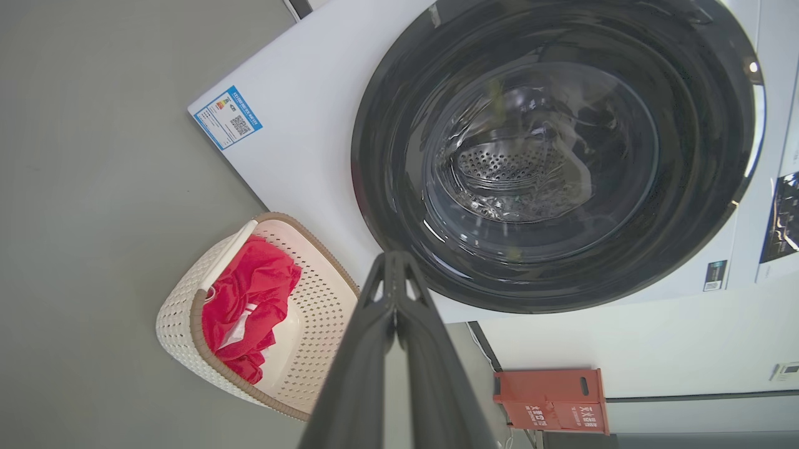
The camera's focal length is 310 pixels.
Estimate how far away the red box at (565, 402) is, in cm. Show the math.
True span ≈ 42.5 cm
Endpoints: (502, 404), (605, 401)
Span in pixels = √((605 - 502)² + (404 - 401)²) = 103 px
Distance from the camera = focal length · true span / span in pixels = 310 · 42.5 / 103 = 127.9 cm
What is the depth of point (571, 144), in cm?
40.8
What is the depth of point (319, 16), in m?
0.354
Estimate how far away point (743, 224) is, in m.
0.392
